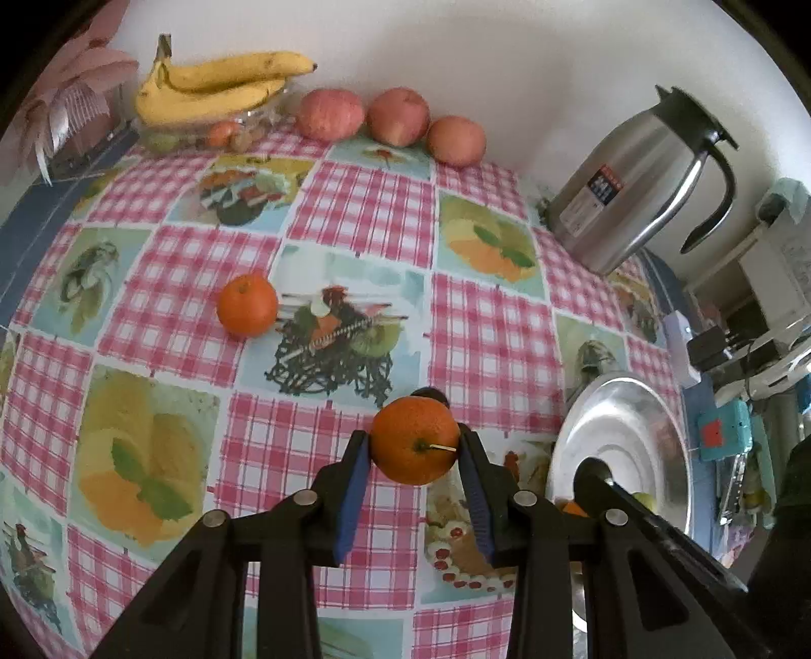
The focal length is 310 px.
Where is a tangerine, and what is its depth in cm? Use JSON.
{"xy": [409, 429], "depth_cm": 11.2}
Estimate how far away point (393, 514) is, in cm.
16.5
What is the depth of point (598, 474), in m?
0.14
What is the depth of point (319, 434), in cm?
17.2
